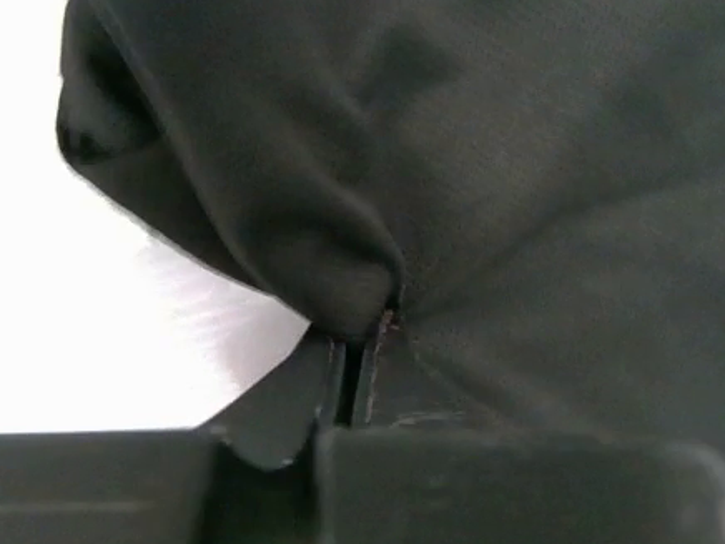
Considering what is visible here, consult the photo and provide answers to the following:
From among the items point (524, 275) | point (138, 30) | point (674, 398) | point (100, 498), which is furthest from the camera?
point (674, 398)

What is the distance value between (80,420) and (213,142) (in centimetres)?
7.2

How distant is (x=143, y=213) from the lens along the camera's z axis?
0.404ft

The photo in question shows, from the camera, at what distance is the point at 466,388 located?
5.93 inches

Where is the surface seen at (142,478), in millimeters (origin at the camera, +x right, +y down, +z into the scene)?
(-11, 11, 34)

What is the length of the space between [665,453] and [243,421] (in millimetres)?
59

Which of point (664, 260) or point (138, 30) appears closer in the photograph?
point (138, 30)

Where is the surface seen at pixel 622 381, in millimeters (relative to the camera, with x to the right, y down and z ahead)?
(67, 28, 165)

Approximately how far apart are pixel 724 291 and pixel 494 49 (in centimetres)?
9.2

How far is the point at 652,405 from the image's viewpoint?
170 mm

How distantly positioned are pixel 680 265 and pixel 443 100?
77 millimetres

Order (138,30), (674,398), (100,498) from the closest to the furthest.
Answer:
(100,498)
(138,30)
(674,398)

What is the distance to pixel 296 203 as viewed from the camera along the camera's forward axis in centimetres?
12.1

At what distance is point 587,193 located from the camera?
146mm

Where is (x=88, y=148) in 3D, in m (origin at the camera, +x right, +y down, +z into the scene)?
(-0.049, -0.022, 0.118)

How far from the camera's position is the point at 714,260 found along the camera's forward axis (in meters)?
0.161

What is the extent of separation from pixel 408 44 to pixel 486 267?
0.167 ft

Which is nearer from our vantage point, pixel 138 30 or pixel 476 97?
pixel 138 30

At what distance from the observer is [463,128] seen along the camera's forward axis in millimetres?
131

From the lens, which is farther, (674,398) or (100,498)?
(674,398)

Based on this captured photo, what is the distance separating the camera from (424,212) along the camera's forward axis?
133 mm

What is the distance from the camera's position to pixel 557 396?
0.525ft

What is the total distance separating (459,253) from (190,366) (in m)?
0.064
